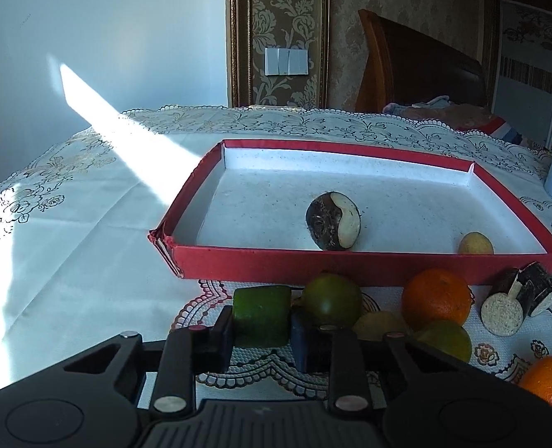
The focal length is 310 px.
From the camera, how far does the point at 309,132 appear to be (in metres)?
0.491

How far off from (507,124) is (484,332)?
2.160 m

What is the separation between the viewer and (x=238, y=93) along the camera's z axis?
0.840 meters

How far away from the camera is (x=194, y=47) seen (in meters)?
0.744

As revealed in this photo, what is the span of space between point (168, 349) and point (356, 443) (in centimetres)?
5.8

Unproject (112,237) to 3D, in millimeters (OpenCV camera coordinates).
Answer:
(-133, 10, 228)

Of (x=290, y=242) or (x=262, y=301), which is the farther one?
(x=290, y=242)

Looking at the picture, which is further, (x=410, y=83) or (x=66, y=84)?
(x=410, y=83)

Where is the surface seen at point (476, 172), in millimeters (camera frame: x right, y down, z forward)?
(250, -67, 322)

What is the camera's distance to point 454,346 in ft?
0.395

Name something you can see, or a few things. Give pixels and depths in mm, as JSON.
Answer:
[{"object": "small yellow fruit", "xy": [475, 244], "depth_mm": 197}, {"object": "red tray", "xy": [369, 263], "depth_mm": 173}]

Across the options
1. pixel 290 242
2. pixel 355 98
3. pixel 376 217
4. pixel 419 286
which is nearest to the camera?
pixel 419 286

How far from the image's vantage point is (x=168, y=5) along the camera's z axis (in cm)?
64.7

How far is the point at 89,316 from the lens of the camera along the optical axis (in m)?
0.159

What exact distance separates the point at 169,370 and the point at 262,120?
0.523 m

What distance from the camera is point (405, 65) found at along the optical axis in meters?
1.186

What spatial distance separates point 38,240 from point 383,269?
284 millimetres

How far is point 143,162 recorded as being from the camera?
36.5 centimetres
